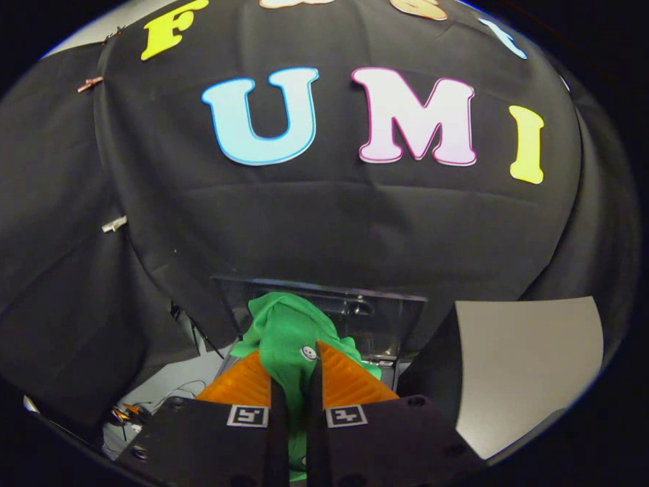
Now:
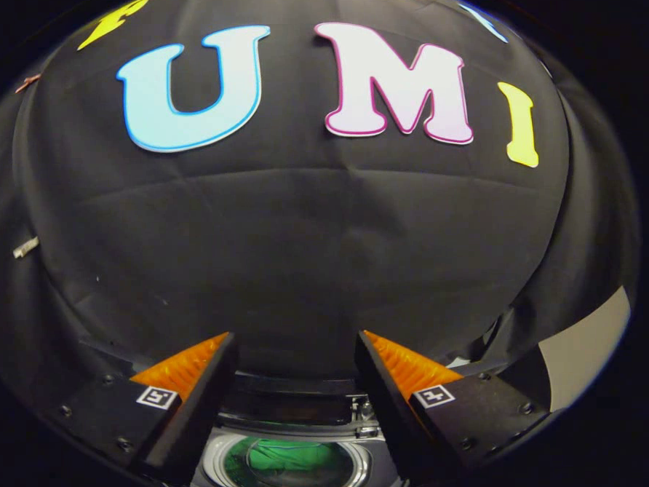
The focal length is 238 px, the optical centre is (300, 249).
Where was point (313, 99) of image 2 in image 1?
[351, 132]
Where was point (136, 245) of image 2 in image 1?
[219, 226]
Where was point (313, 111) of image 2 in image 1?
[351, 141]
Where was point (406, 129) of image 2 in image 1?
[417, 156]
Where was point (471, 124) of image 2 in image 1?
[474, 149]
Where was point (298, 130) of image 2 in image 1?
[340, 155]
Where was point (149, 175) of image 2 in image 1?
[236, 179]
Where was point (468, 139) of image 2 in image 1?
[471, 161]
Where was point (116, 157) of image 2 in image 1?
[207, 162]
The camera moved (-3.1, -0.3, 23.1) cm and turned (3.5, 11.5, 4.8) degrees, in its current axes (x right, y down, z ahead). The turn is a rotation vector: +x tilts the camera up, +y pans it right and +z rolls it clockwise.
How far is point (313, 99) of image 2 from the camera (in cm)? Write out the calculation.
Match in image 1: (351, 132)
Lens distortion: too large to triangulate
Depth by eye ≈ 35.1 cm
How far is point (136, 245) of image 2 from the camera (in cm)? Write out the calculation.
Match in image 1: (219, 226)
Lens distortion: too large to triangulate
Depth by eye ≈ 48.7 cm
